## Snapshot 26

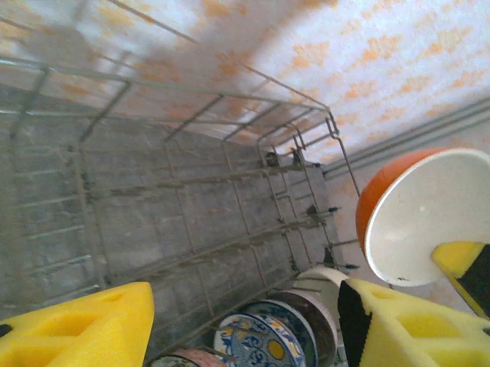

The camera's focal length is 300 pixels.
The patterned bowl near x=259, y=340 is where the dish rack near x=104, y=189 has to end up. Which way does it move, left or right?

right

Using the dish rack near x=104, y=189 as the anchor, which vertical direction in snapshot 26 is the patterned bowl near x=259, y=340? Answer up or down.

down

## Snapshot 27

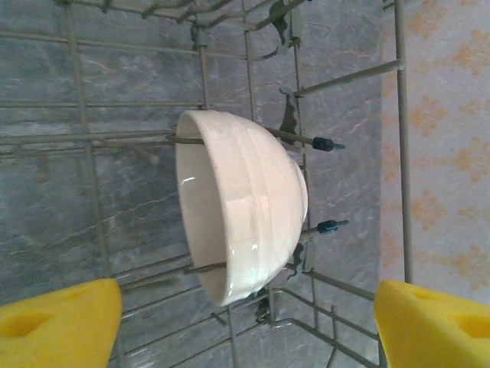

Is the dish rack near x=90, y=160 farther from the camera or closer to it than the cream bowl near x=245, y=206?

farther

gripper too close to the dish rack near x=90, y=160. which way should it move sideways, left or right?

right

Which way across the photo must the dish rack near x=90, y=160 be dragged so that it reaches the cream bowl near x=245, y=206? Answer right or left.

right

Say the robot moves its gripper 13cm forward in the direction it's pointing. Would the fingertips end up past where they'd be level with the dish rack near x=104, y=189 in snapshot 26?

nope

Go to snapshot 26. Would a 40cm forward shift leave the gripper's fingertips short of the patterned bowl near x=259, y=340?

nope

